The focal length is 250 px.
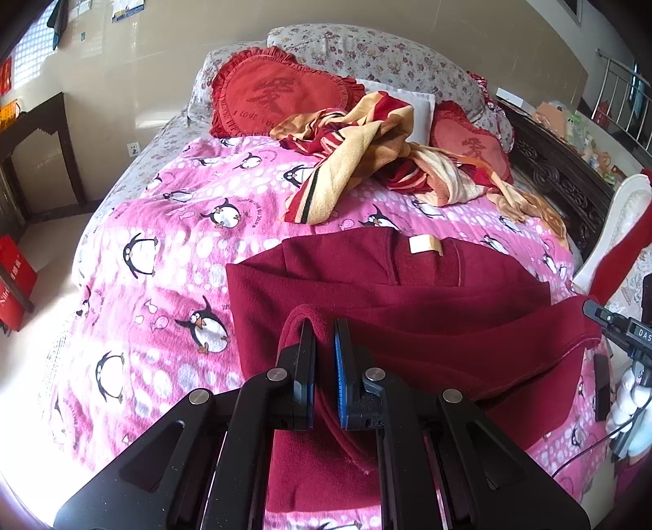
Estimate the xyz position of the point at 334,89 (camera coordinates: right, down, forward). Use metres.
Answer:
(0.031, -0.477, 0.550)

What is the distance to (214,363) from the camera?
187mm

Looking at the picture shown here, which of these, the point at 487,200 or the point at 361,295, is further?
the point at 487,200

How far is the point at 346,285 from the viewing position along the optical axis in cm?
23.7

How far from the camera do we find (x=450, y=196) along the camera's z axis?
341mm

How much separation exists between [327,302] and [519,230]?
405mm

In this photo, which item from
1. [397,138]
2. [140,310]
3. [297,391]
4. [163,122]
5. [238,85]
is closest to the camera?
[297,391]

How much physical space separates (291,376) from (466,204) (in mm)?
434

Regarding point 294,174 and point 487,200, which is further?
point 487,200

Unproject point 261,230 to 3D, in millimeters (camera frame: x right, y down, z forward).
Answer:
(-64, -38, 259)

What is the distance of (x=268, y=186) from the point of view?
300 mm

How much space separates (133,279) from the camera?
0.223 m

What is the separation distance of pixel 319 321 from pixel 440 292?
18.2cm

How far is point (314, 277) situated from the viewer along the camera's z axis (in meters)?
0.235

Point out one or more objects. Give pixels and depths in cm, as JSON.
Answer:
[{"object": "pink penguin-print blanket", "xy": [171, 253], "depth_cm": 23.5}, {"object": "floral pillow", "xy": [367, 53], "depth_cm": 59.6}, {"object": "dark red fleece garment", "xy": [408, 310], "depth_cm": 23.0}]

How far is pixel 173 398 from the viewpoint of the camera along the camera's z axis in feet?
0.514

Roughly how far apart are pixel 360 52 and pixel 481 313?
2.739 ft

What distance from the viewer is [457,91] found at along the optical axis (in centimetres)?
69.3
